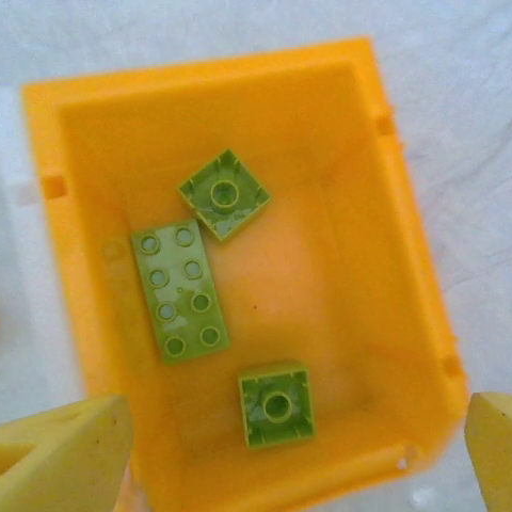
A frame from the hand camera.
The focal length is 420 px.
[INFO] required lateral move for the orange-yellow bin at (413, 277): right
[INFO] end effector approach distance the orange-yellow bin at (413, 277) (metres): 0.06
